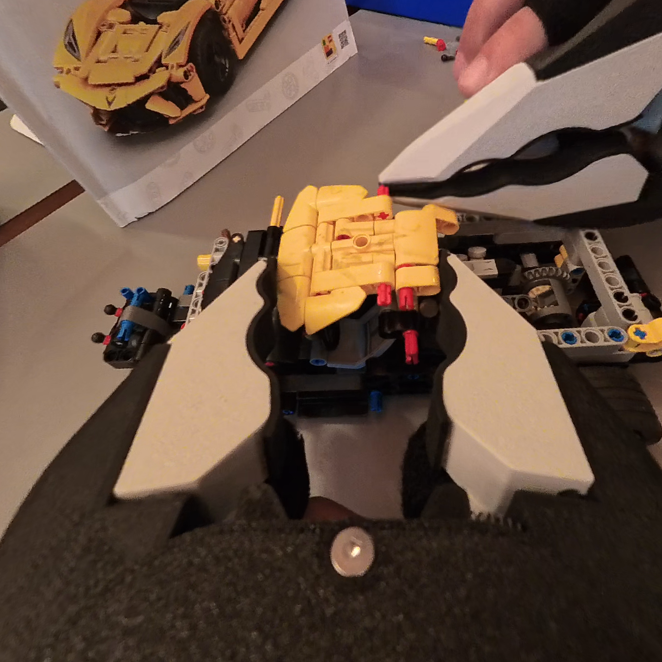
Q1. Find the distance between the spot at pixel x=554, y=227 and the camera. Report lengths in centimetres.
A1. 15.7

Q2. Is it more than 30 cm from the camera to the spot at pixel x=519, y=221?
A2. No

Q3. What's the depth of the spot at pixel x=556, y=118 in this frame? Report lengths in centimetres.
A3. 11.2

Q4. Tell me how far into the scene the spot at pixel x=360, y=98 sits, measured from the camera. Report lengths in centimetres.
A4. 29.5

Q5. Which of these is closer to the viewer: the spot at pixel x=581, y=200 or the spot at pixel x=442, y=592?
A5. spot at pixel x=442, y=592

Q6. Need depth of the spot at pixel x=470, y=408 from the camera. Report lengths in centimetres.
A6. 7.4

